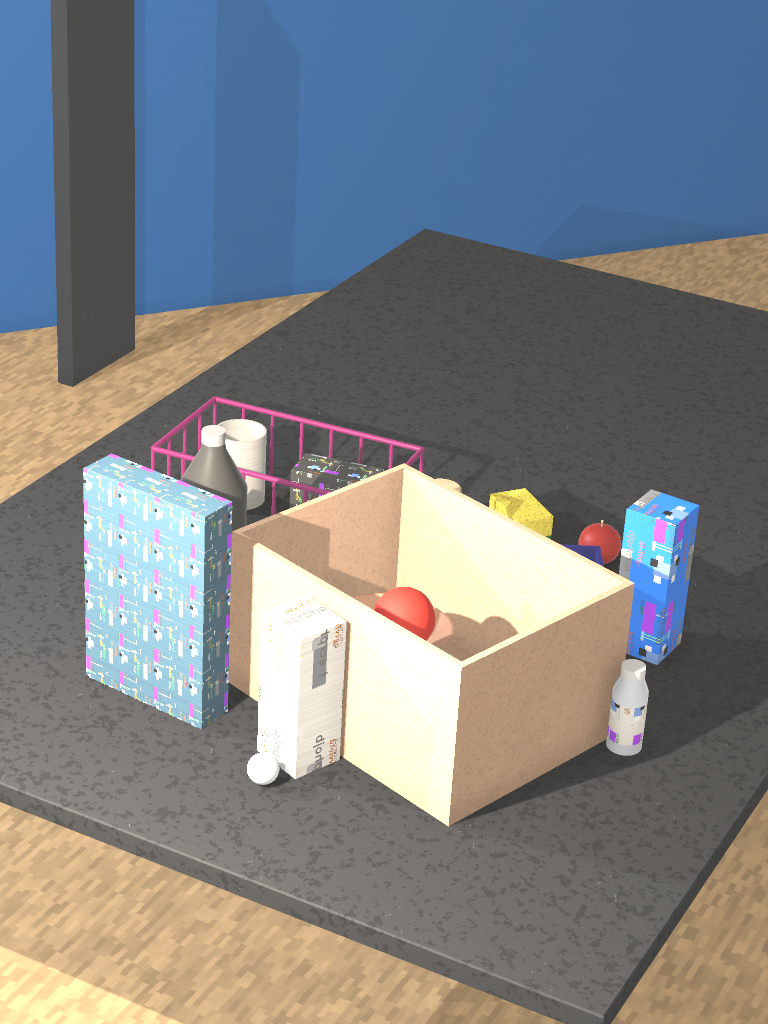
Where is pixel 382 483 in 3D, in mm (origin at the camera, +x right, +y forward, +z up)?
(-2, 2854, 37)

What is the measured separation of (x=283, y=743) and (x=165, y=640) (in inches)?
7.88

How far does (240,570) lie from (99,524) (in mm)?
183

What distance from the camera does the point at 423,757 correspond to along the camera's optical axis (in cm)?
255.0

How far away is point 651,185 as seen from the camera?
601.2 cm

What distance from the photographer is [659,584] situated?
2.84m

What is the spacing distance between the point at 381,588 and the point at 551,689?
41.1cm

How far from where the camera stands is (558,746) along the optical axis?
2.66 meters

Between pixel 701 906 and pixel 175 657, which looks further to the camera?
pixel 701 906

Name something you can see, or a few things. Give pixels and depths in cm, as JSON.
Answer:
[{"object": "box", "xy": [157, 589], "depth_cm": 265.4}]

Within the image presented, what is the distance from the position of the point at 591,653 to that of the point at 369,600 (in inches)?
12.13

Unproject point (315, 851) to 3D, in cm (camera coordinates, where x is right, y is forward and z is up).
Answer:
(-7.8, 250.0, -38.9)

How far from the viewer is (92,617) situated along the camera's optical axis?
9.007 ft

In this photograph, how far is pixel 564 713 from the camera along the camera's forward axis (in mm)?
2639

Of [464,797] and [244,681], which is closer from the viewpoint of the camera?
[464,797]

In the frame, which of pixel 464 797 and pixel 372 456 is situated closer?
pixel 464 797

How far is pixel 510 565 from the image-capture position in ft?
9.12

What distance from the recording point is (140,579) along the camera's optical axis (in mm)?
2666
